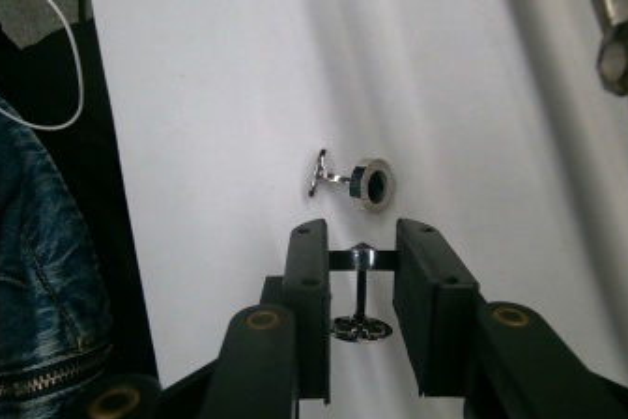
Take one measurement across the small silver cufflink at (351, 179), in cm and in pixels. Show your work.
True span ≈ 2.8 cm
Opposite edges: (314, 169), (393, 190)
Apparent span = √((393 − 314)² + (190 − 169)²) = 82 px
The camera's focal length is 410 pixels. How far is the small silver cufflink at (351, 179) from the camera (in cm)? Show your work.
Distance from the camera = focal length × true span / apparent span = 410 × 2.8 / 82 = 14.0 cm
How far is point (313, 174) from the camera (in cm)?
14.3
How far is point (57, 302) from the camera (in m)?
0.195
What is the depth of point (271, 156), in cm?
14.6
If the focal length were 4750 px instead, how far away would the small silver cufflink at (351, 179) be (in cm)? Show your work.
Distance from the camera = focal length × true span / apparent span = 4750 × 2.8 / 82 = 162.2 cm
